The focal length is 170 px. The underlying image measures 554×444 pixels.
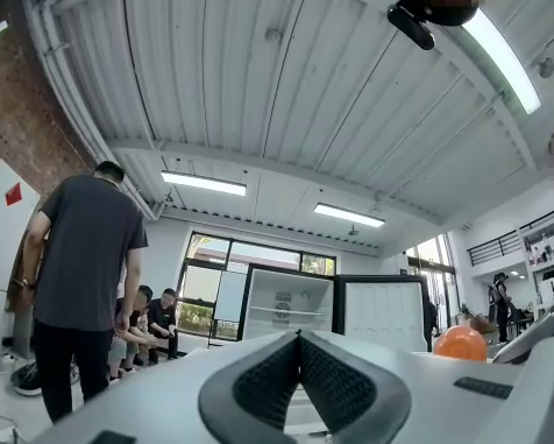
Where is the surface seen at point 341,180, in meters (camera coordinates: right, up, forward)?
(0.920, 0.625, 2.434)

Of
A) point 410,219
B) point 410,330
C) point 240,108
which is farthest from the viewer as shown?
point 410,219

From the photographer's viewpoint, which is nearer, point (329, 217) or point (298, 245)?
point (329, 217)

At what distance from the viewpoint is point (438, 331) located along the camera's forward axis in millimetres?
3187

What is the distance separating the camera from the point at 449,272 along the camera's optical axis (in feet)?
12.499

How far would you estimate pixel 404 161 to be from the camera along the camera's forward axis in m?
1.900

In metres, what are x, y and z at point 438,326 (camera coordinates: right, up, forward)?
(4.757, -2.984, 3.353)

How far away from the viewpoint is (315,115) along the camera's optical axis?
1687mm

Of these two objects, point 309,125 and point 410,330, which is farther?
point 309,125

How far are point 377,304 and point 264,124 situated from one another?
1975mm

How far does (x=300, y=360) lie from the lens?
0.287 ft

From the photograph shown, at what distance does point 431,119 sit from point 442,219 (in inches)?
92.70

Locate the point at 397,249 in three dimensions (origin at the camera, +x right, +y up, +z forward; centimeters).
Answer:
(298.4, -63.0, 372.9)

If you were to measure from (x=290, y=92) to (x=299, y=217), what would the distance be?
7.542 ft

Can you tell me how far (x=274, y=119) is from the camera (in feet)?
5.893

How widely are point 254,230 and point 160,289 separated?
7.683 ft

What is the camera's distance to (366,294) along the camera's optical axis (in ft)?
2.146

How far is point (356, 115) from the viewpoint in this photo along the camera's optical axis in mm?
1587

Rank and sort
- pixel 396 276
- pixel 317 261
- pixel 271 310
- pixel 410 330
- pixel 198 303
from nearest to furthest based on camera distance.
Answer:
pixel 410 330 < pixel 396 276 < pixel 271 310 < pixel 198 303 < pixel 317 261

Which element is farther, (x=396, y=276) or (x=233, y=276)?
(x=233, y=276)

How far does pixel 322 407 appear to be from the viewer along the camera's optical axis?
0.205 feet

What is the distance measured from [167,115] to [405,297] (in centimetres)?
275.3

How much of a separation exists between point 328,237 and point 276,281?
355.0cm
